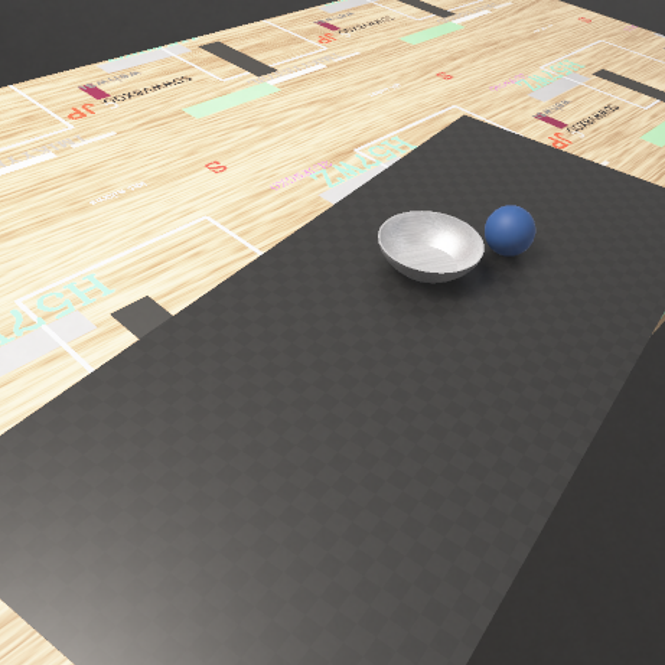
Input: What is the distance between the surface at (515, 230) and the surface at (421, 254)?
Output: 7.4 centimeters
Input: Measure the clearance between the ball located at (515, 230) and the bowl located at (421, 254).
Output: 1.1 centimeters
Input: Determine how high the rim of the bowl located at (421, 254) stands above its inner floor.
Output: 2.1 centimeters
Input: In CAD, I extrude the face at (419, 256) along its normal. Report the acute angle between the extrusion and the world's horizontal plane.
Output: 90°
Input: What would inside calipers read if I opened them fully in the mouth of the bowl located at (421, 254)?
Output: 7.8 centimeters
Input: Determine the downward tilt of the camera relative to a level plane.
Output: 42°
